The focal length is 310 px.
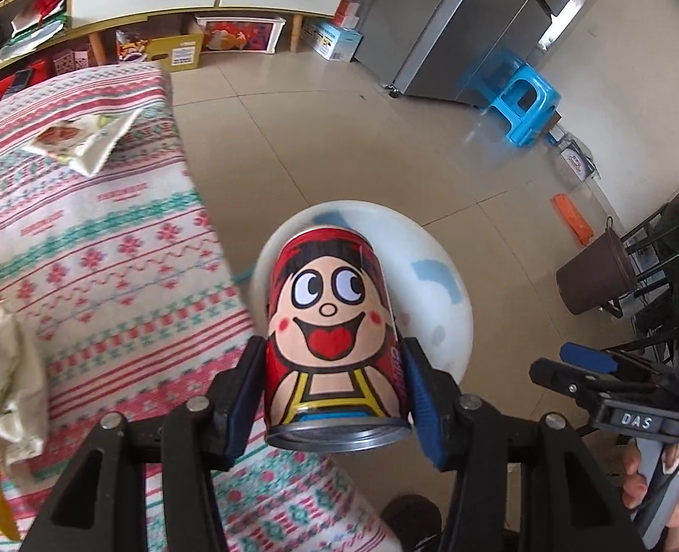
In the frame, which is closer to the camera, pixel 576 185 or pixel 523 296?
pixel 523 296

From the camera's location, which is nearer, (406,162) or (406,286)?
(406,286)

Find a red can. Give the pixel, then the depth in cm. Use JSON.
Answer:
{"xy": [334, 343], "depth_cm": 9.3}

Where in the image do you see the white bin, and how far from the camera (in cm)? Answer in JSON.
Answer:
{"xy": [440, 298], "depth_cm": 27.9}

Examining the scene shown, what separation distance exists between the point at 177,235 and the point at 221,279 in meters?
0.044

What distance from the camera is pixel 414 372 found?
3.69 inches

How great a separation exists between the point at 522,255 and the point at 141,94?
108.6cm

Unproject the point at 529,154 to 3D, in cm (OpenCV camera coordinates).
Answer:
(118.7, -74.0, 151.4)

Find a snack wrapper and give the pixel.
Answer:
(81,137)

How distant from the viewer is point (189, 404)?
0.072 metres

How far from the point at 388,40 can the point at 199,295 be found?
125.2 centimetres

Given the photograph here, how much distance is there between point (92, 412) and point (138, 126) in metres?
0.234

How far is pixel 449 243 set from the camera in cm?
77.0

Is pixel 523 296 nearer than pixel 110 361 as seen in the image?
No

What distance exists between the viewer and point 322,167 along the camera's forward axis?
2.351 feet

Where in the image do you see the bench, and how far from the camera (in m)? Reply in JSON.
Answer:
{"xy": [113, 263], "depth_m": 0.150}

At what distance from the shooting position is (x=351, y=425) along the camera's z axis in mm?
80

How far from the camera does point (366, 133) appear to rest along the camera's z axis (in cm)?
86.2

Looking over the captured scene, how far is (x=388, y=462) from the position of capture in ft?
1.508

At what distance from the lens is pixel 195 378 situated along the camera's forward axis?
147mm

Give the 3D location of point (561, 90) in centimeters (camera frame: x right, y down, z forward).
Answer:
(215.0, -174.7, 191.3)
